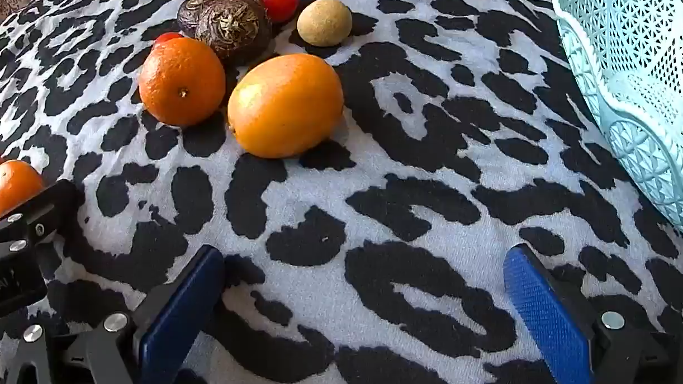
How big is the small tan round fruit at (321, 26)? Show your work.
True size ≈ 2.7 cm
Edge pixels: (306, 42), (344, 4)
Size in pixels = √((344 - 306)² + (42 - 4)²) = 54 px
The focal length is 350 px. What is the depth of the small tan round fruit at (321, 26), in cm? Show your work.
Depth = focal length · true size / size in pixels = 350 · 2.7 / 54 = 17.5 cm
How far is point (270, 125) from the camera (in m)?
0.116
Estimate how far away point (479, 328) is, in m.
0.095
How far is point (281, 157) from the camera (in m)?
0.133
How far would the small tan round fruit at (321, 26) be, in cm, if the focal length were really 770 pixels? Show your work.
Depth = focal length · true size / size in pixels = 770 · 2.7 / 54 = 38.5 cm
